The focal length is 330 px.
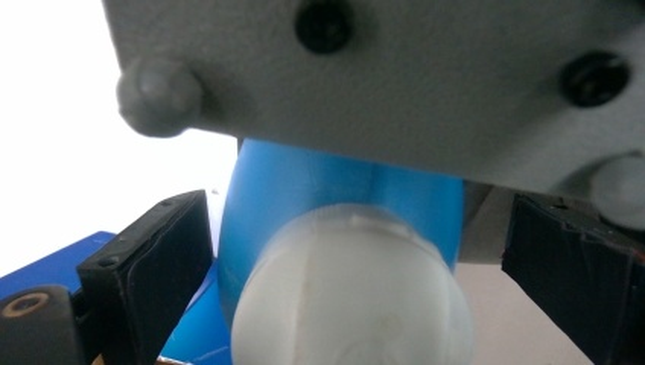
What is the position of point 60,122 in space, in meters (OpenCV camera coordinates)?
(-0.290, -0.067, 0.361)

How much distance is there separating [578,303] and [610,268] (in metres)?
0.012

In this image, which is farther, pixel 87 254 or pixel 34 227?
pixel 34 227

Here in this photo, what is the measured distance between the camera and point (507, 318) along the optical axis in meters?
1.109

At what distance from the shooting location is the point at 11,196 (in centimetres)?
38.1

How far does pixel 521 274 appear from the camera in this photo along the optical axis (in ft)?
0.291

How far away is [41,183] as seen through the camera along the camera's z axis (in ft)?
1.236

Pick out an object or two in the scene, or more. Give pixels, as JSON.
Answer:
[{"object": "white screw cap", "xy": [350, 297]}, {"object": "pouch", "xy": [305, 189]}]

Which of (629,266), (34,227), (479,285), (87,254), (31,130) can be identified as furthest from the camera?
(479,285)

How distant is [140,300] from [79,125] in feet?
1.277

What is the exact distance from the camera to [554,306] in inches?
3.04

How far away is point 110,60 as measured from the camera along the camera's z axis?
34.6cm

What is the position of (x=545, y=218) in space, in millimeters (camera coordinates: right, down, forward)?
(54, 8, 79)

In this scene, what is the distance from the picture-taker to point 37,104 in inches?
14.05

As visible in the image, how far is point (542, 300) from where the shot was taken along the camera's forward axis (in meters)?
0.081

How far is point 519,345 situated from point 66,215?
4.411 feet

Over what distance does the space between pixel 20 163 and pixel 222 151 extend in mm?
232

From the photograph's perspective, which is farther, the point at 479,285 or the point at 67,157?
the point at 479,285
